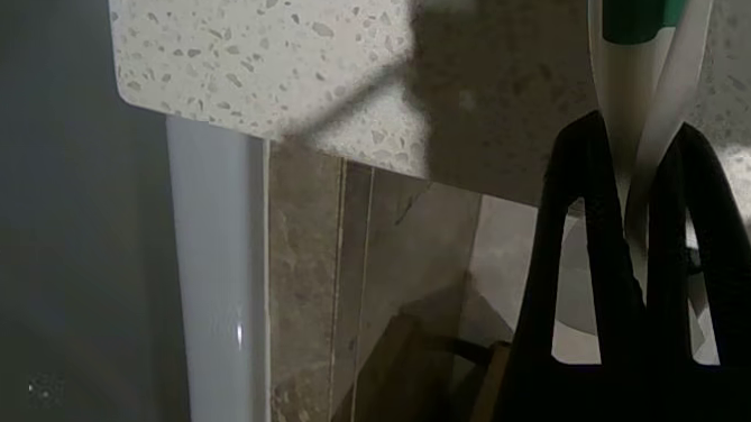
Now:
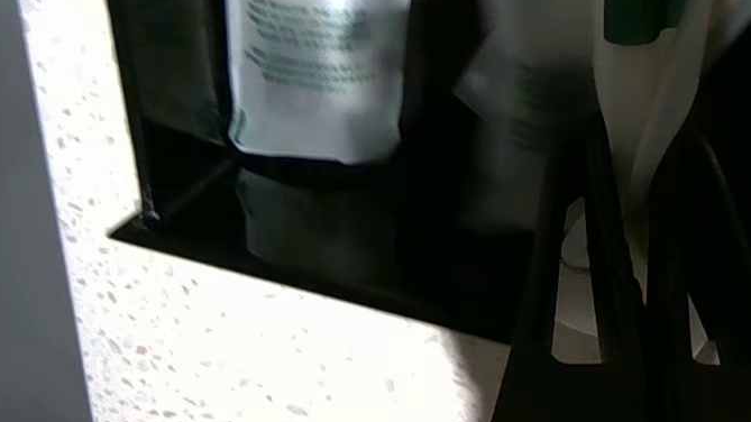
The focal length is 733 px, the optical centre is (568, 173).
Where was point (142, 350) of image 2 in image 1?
out of view
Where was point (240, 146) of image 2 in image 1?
out of view
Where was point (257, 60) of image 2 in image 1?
out of view
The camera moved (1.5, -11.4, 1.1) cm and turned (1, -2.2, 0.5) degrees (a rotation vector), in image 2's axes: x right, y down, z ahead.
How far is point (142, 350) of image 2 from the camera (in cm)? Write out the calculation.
Match in image 1: out of view, so can't triangulate
Estimated depth ≈ 22.8 cm
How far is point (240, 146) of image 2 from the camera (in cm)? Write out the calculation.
Match in image 1: out of view, so can't triangulate
Estimated depth ≈ 15.8 cm
